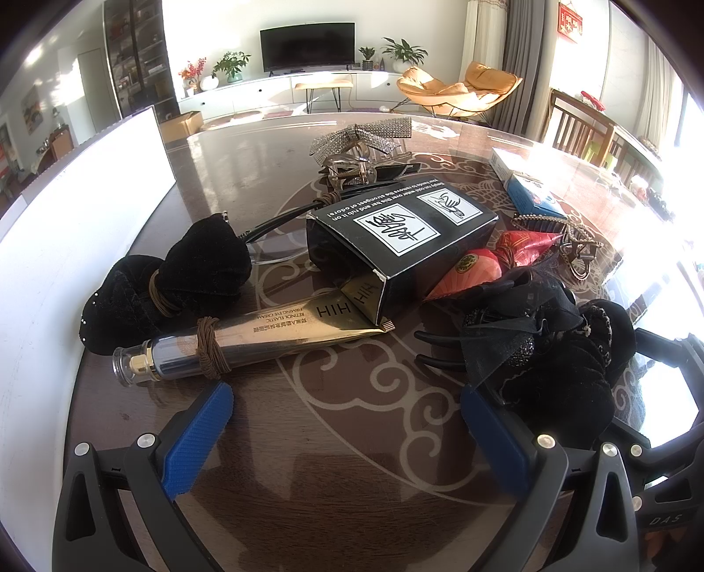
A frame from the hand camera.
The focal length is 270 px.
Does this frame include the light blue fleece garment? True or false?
False.
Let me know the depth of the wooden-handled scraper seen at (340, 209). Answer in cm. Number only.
No wooden-handled scraper in this image.
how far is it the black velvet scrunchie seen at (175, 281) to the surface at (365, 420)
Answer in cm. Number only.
9.8
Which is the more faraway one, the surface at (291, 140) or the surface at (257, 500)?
surface at (291, 140)
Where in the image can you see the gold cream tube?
(263, 339)
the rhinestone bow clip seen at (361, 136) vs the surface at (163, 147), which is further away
surface at (163, 147)
